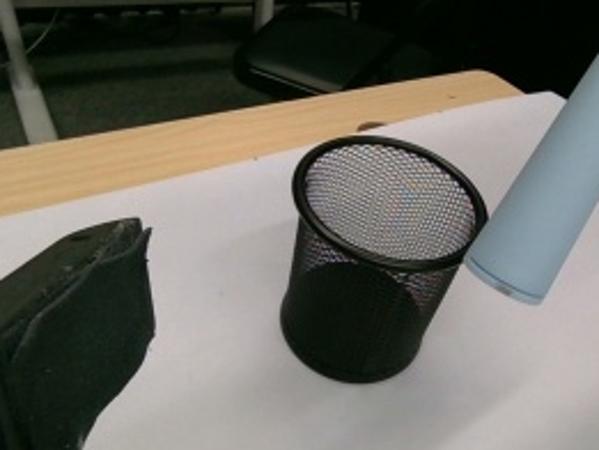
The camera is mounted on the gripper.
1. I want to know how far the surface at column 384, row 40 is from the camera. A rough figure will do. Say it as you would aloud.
One thousand one hundred sixty millimetres.
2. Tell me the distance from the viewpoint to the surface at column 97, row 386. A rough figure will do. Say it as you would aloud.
Seventy-nine millimetres.
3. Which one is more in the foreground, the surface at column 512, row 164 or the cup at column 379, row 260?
The cup at column 379, row 260.
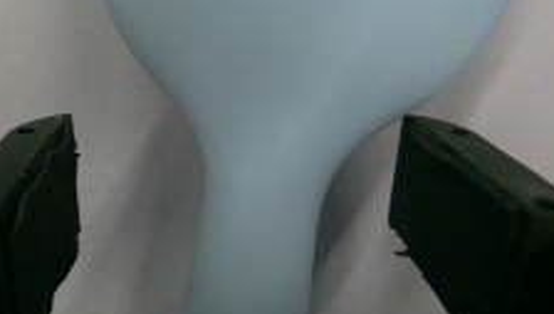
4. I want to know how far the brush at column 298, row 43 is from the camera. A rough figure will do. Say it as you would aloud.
Eighty-seven millimetres.
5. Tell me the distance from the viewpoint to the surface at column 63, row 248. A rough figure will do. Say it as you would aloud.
Eighty-five millimetres.
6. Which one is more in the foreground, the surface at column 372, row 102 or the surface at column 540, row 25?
The surface at column 372, row 102.
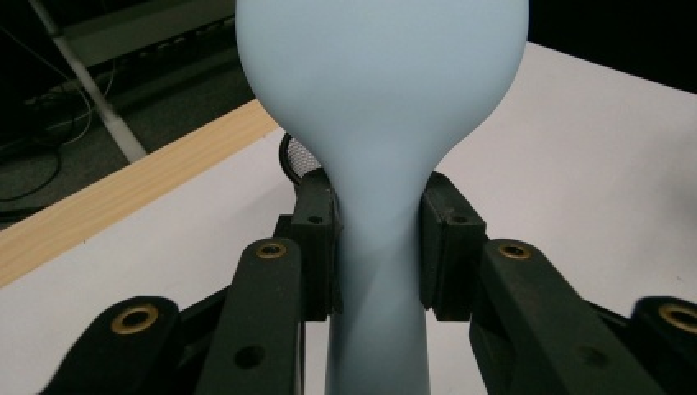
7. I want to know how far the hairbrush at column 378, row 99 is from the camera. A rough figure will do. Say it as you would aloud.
Eighty-six millimetres.
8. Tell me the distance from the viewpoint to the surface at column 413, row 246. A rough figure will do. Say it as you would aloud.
Ninety-six millimetres.
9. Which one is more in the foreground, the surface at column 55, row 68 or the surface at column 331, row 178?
The surface at column 331, row 178.
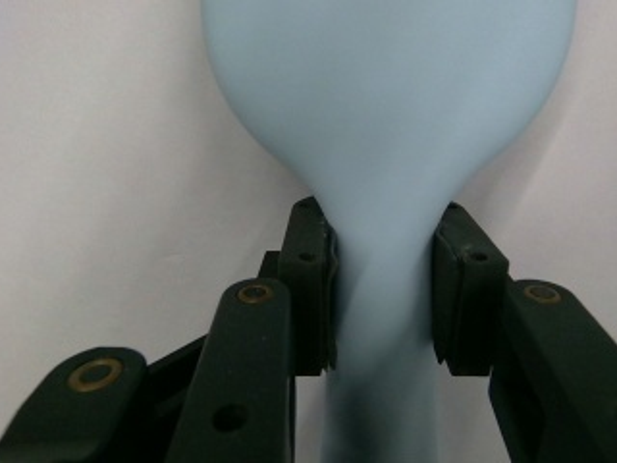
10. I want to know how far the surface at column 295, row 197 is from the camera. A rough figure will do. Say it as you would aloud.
One hundred fifteen millimetres.
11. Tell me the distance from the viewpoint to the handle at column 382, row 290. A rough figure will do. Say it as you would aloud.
Eighty-six millimetres.
